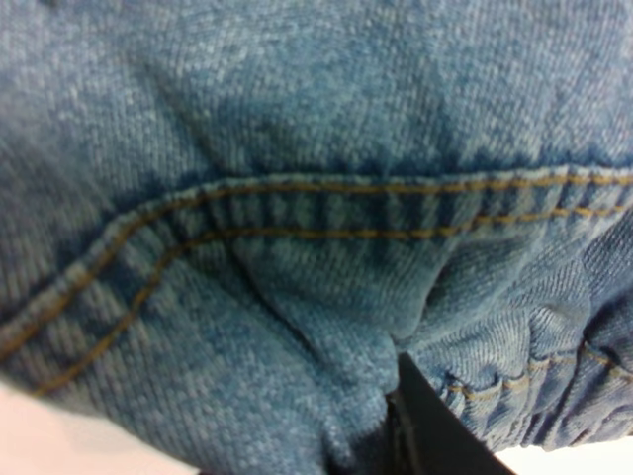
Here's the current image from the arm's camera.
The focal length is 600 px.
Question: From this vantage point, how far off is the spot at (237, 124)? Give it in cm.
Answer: 8.8

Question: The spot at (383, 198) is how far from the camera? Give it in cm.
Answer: 9.1

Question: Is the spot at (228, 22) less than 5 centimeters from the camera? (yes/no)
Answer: No.

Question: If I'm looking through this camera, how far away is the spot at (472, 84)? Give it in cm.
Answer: 8.9

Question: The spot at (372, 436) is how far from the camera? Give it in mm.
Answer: 86

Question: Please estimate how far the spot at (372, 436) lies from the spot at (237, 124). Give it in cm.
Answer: 4.9

